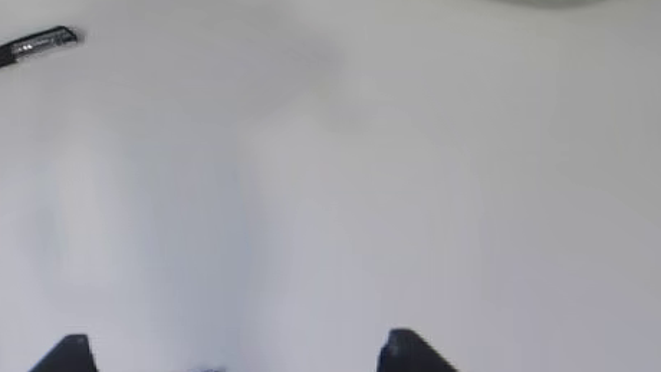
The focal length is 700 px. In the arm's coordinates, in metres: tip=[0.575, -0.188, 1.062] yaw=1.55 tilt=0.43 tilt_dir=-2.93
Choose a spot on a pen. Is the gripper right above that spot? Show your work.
Pen: pixel (33, 45)
Going straight down, the gripper lands at: (276, 242)
Gap right in the picture ~ -0.140 m
Gap up in the picture ~ 0.115 m
Picture right, in the arm's axes = (cos(yaw), sin(yaw)) = (cos(1.55), sin(1.55)) = (0.021, 1.000)
Picture up, in the arm's axes = (-sin(yaw), cos(yaw)) = (-1.000, 0.021)
Move = gap right * picture right + gap up * picture up = -0.140 * (0.021, 1.000) + 0.115 * (-1.000, 0.021) = (-0.118, -0.138) m
Target = tip + move = (0.575, -0.188) + (-0.118, -0.138) = (0.457, -0.326) m
Length of the move = sqrt((-0.118)**2 + (-0.138)**2) = 0.182 m
Lined up (within 0.02 m)? 0.182 >= 0.02, so no
